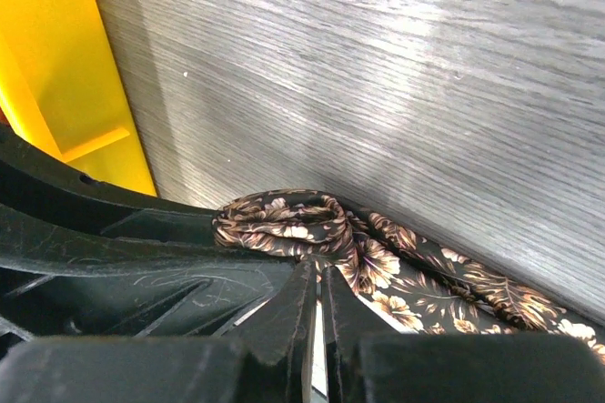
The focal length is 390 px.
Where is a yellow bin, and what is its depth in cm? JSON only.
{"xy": [36, 40], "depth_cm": 17.5}
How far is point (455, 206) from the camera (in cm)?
13.4
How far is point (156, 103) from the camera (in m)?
0.22
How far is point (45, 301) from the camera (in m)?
0.12
